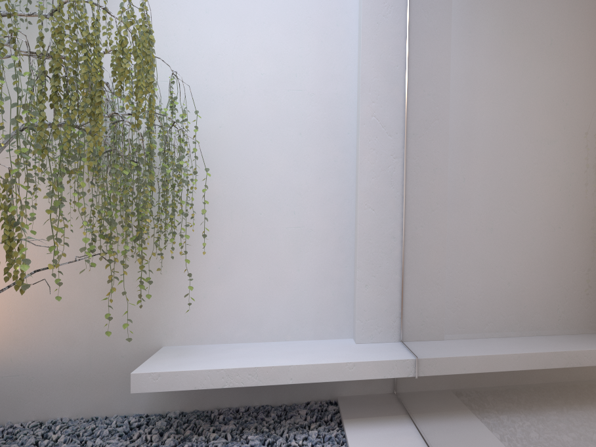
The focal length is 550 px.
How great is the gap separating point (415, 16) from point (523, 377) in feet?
8.07

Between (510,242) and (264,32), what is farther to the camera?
(264,32)

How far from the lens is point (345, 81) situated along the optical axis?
12.2 ft

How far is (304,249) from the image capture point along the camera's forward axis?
369 cm

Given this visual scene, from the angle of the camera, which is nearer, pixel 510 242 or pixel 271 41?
pixel 510 242

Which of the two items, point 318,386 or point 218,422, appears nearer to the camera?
point 218,422

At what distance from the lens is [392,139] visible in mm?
3519

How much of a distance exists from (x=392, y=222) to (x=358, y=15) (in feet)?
4.54

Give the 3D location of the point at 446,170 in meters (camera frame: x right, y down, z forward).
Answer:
(0.66, -0.25, 2.45)

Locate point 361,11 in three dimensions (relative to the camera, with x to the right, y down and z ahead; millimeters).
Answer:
(375, -1318, 3537)

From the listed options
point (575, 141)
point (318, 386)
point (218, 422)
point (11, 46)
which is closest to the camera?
point (575, 141)

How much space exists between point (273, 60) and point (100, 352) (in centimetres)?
206

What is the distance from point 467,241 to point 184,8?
252 cm

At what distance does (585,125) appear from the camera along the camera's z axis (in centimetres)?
119

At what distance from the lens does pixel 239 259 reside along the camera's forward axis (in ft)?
12.1

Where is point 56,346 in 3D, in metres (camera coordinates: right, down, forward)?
(-1.37, 0.74, 3.69)

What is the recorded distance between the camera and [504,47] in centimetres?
175

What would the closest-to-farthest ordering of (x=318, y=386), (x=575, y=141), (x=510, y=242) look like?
(x=575, y=141)
(x=510, y=242)
(x=318, y=386)

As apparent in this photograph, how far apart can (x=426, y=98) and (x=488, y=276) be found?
4.54ft

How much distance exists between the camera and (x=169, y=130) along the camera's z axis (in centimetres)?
331

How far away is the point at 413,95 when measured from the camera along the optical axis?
3.29 metres

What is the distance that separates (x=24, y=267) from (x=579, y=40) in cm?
204

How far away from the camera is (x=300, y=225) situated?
12.1 feet
